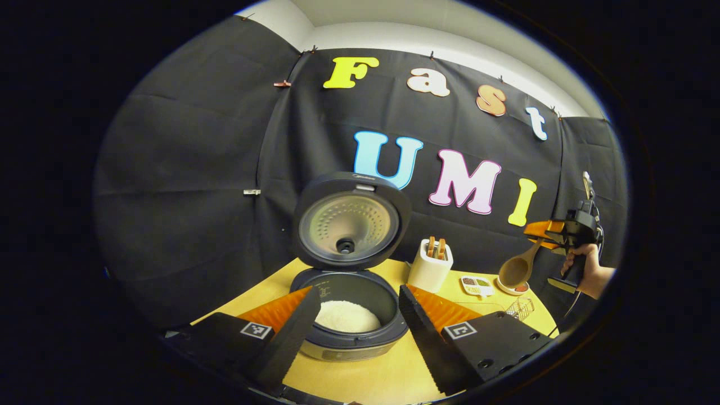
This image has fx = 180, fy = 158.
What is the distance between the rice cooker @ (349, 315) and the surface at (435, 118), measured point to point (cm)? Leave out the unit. 98.3
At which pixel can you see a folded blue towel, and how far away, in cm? No folded blue towel in view.
